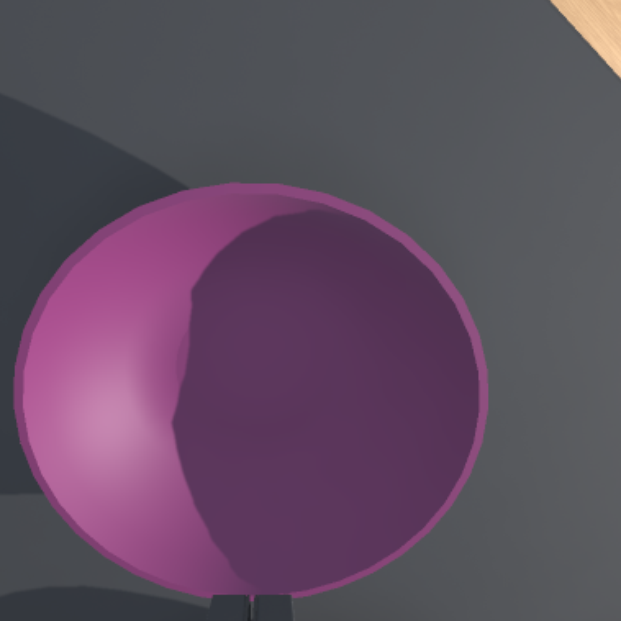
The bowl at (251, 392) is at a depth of 231 millimetres.
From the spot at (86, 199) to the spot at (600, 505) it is 267 millimetres.
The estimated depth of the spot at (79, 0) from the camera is 185 millimetres.
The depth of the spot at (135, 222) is 163 millimetres.
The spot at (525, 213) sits 219 millimetres from the camera.
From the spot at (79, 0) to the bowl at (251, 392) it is 152 millimetres.
